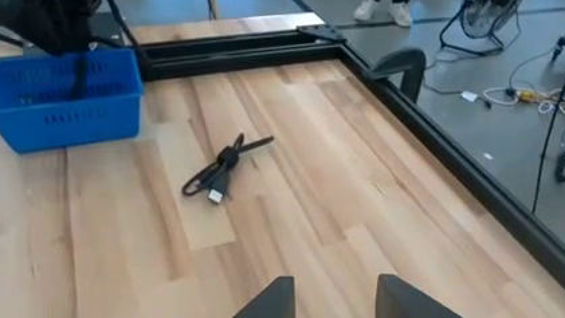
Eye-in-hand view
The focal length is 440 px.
| sideways offset of the blue basket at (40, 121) from fingertips | 26.3 cm to the left |
| the blue basket depth along approach from the fingertips | 33.3 cm |
